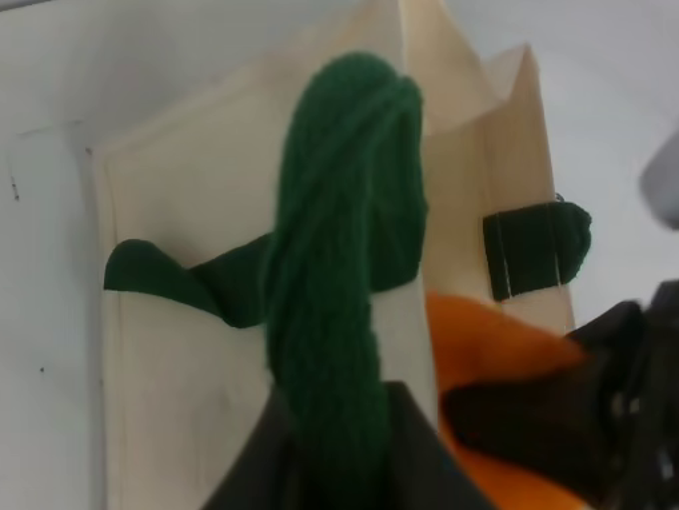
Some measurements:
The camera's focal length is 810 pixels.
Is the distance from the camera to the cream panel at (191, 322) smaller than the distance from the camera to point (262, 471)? No.
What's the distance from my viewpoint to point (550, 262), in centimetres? Around 43.4 centimetres.
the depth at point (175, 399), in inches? Around 17.3 inches.
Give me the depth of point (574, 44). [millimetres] Around 483 millimetres.
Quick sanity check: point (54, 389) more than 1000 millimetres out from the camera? No.
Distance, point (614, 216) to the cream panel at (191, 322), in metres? Around 0.245 metres.
